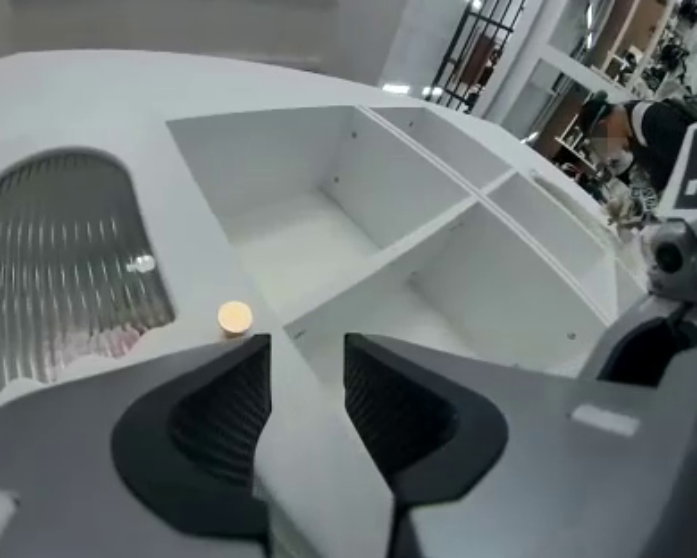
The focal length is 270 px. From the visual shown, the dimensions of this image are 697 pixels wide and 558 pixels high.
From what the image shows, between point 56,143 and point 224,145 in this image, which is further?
point 224,145

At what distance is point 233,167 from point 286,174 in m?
0.135

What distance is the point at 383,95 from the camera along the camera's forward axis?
1371 mm

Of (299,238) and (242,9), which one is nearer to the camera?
(299,238)

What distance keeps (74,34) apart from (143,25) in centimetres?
92.9

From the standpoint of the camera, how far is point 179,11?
1.901m

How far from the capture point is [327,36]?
11.480ft

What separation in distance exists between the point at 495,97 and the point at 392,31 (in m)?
2.173

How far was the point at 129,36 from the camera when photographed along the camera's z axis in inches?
69.58

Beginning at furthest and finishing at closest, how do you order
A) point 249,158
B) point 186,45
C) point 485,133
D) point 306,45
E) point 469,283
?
point 306,45, point 186,45, point 485,133, point 469,283, point 249,158

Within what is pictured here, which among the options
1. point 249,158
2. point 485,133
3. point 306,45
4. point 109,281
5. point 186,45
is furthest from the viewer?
point 306,45

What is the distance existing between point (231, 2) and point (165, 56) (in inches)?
117.68

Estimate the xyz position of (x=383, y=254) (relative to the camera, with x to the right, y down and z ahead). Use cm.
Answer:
(3.6, -2.4, 27.7)

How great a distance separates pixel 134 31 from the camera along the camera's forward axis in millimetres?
1757

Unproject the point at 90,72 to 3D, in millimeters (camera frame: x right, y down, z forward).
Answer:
(-1051, -792, 574)

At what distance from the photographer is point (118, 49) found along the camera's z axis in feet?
5.932

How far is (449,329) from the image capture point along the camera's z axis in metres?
0.554

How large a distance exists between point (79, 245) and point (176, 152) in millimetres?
142

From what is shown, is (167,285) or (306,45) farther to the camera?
(306,45)

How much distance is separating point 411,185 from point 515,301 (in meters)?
0.277

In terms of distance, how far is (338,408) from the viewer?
15.85 inches

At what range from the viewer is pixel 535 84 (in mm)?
2973

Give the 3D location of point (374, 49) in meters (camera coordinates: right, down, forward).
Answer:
(0.620, -3.974, 3.689)
